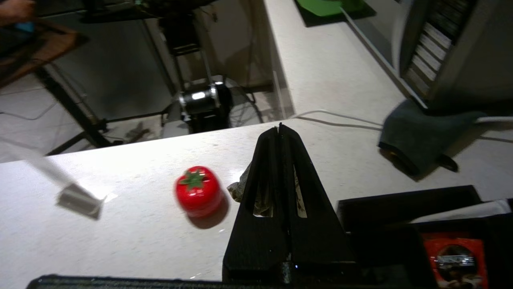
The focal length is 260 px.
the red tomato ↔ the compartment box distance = 282 millimetres.
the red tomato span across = 68 millimetres.
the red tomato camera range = 390 millimetres.
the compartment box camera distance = 307 millimetres.
